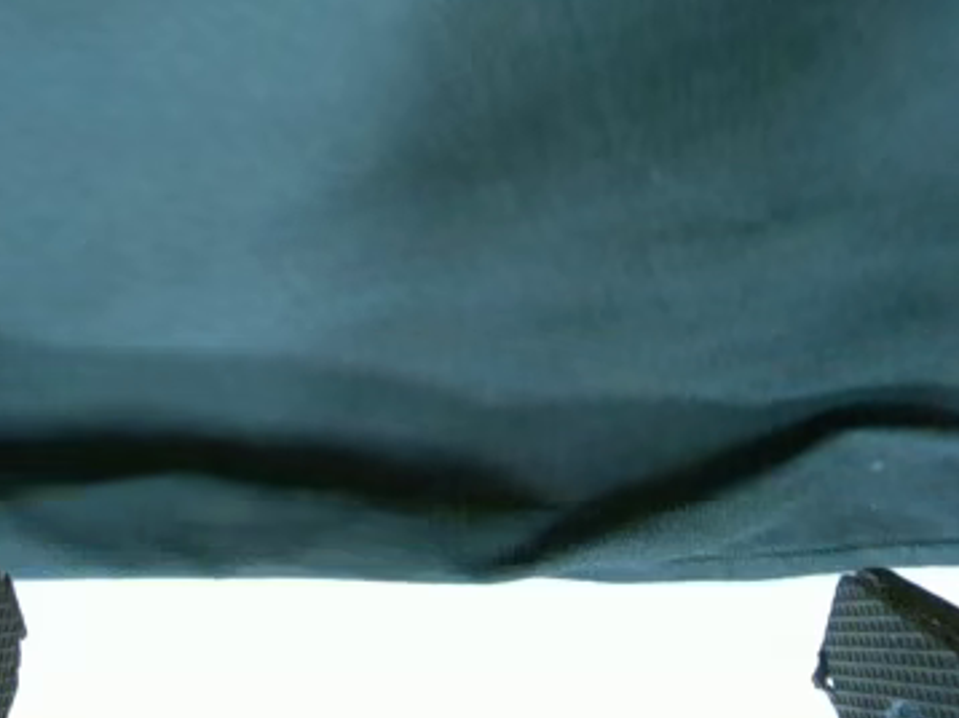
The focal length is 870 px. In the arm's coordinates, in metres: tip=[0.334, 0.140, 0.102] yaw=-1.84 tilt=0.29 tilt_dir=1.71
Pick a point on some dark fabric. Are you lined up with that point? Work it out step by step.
Dark fabric: at (437, 199)
Going straight down, the gripper lands at: (559, 198)
Gap right in the picture ~ -0.027 m
Gap up in the picture ~ -0.003 m
Picture right, in the arm's axes = (cos(yaw), sin(yaw)) = (cos(-1.84), sin(-1.84)) = (-0.266, -0.964)
Picture up, in the arm's axes = (-sin(yaw), cos(yaw)) = (0.964, -0.266)
Move = gap right * picture right + gap up * picture up = -0.027 * (-0.266, -0.964) + (-0.003) * (0.964, -0.266) = (0.004, 0.027) m
Target = tip + move = (0.334, 0.140) + (0.004, 0.027) = (0.338, 0.167) m
Length of the move = sqrt(0.004**2 + 0.027**2) = 0.027 m
Lined up (within 0.02 m)? 0.027 >= 0.02, so no
